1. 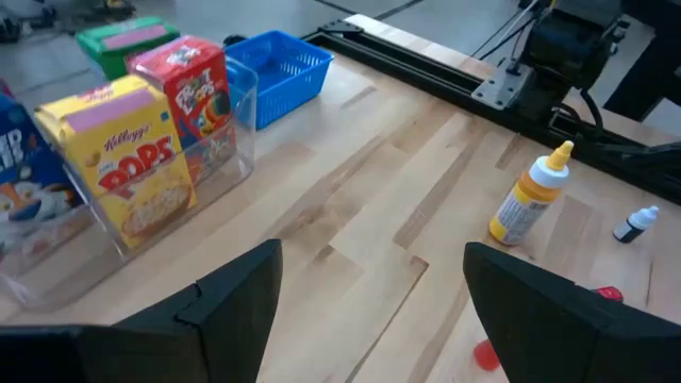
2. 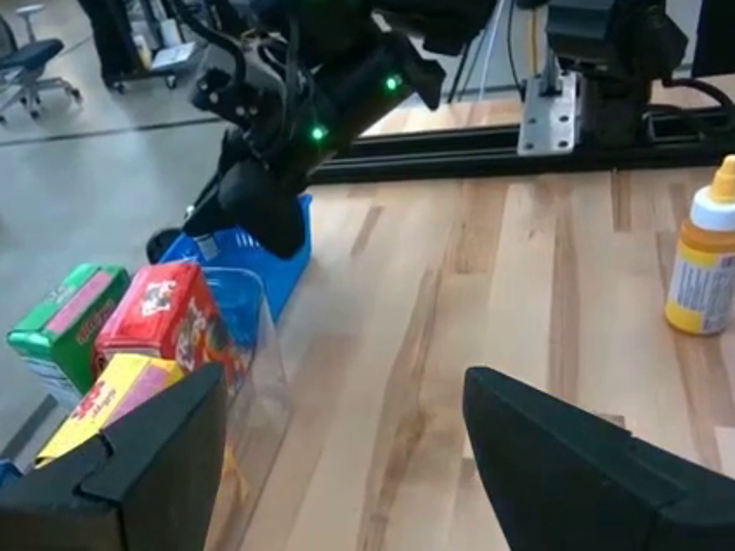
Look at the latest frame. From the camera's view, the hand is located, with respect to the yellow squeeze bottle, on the left.
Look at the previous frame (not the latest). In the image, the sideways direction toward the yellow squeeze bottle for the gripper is right.
